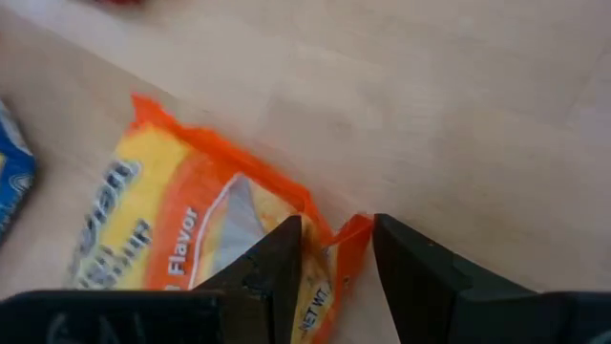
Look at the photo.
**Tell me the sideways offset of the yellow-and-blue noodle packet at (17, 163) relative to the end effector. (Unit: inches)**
left by 7.4 inches

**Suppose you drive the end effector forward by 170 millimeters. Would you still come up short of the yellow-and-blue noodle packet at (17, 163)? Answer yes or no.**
no

